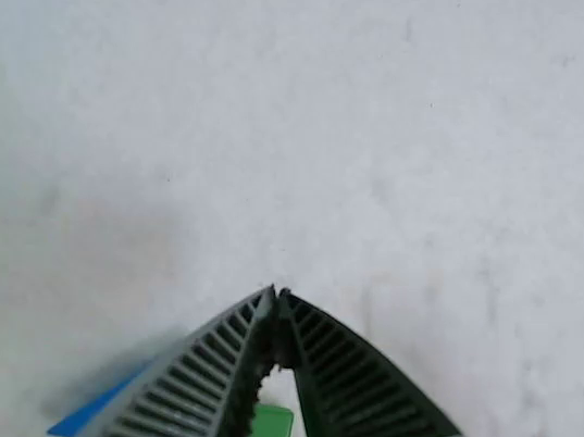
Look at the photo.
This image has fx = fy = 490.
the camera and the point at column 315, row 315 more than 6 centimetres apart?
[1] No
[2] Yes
2
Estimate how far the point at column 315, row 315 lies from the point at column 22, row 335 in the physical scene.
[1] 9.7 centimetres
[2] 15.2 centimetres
1
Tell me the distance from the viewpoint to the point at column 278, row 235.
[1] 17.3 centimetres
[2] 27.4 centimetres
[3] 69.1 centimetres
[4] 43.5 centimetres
1
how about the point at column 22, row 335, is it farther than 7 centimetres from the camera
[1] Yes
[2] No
1
